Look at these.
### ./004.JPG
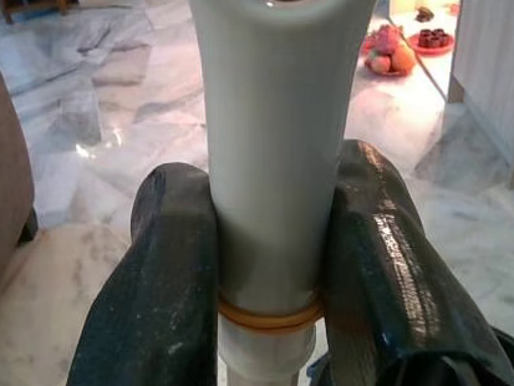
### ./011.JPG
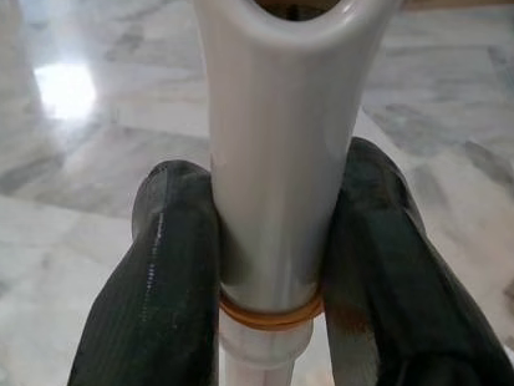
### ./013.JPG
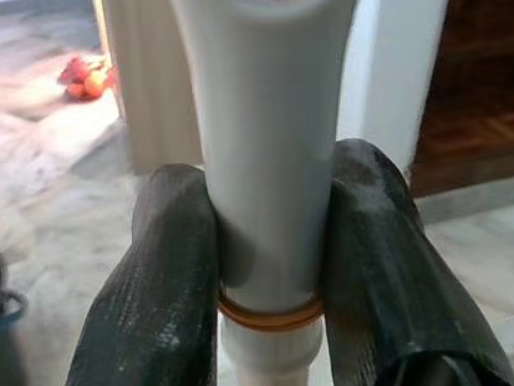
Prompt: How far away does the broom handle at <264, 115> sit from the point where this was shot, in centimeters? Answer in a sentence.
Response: From where the picture was taken, the broom handle at <264, 115> is about 6.7 cm away.

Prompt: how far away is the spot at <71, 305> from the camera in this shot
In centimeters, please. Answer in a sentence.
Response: Judging by eye, the spot at <71, 305> is 105.0 cm from the camera.

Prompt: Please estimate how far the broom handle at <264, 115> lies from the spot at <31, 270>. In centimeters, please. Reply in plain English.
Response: Straight-line distance, the broom handle at <264, 115> to the spot at <31, 270>: 119.3 cm.

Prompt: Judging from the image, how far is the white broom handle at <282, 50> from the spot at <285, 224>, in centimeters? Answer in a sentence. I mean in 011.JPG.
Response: Measured point to point, the white broom handle at <282, 50> and the spot at <285, 224> are 3.0 cm apart.

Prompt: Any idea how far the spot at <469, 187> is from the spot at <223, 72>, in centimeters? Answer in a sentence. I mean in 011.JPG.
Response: A straight line from the spot at <469, 187> to the spot at <223, 72> would be 113.0 cm long.

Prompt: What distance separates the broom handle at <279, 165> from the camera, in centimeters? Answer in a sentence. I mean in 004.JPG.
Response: The broom handle at <279, 165> has a depth from the camera of 7.1 cm.

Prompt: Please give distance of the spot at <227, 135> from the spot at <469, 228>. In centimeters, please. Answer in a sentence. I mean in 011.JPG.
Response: The 3D distance between the spot at <227, 135> and the spot at <469, 228> comes to 103.9 cm.

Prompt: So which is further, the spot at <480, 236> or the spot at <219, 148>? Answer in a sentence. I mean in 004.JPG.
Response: As for the spot at <480, 236> and the spot at <219, 148>, the farther away is the spot at <480, 236>.

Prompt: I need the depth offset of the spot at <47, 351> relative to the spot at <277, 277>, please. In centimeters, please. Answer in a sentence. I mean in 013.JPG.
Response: The offset in depth of the spot at <47, 351> relative to the spot at <277, 277> is 87.7 cm.

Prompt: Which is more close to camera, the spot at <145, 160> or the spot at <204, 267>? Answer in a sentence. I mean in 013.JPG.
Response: Of the spot at <145, 160> and the spot at <204, 267>, nearest the camera position is the spot at <204, 267>.

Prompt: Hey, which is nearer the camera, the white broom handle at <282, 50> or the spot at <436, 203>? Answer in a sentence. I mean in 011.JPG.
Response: Comparing the white broom handle at <282, 50> and the spot at <436, 203>, the smaller distance from the camera belongs to the white broom handle at <282, 50>.

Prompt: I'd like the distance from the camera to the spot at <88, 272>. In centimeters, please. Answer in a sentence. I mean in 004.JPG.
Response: The z-distance from the camera to the spot at <88, 272> is 110.1 cm.

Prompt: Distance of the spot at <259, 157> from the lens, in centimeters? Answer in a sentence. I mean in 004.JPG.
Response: From where the picture was taken, the spot at <259, 157> is about 7.1 cm away.

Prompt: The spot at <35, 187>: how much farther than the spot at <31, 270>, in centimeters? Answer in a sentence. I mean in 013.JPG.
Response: Compared with the spot at <31, 270>, the spot at <35, 187> is farther from the lens by 25.9 cm.

